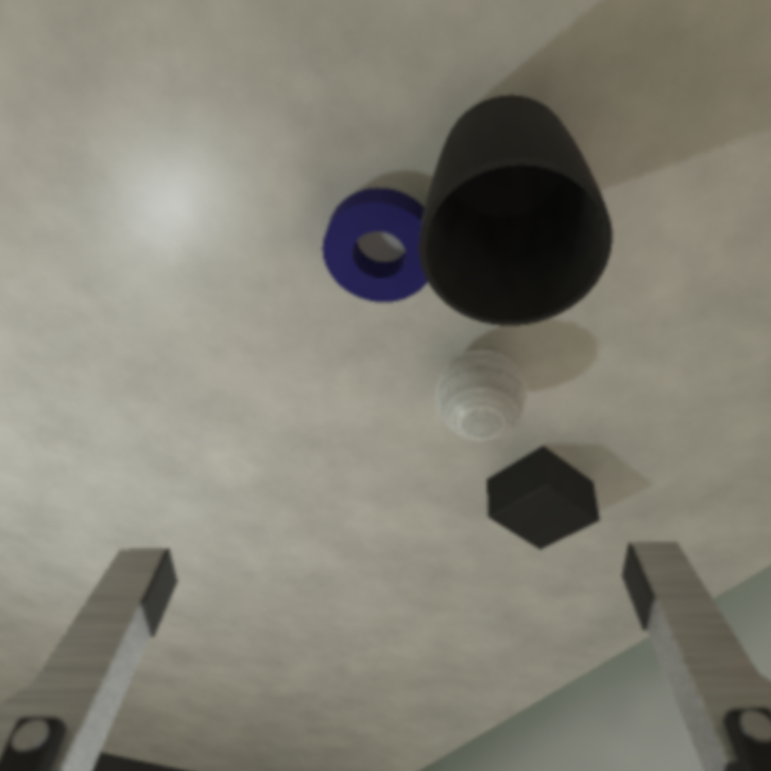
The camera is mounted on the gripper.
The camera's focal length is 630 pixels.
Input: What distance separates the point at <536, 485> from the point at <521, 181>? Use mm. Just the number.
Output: 234
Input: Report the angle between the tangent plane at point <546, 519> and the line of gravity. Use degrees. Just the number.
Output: 90
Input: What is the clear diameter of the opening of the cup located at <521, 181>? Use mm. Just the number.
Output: 79
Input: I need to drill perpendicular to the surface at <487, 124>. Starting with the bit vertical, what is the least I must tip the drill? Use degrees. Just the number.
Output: 85
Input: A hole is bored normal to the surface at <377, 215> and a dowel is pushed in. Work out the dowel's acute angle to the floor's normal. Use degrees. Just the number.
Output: 1
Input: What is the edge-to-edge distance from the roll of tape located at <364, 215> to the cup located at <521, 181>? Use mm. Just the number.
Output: 16
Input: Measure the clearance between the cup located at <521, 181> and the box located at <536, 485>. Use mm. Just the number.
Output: 197
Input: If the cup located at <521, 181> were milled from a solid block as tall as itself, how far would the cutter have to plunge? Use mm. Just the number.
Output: 92
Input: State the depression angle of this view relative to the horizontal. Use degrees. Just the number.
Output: 46
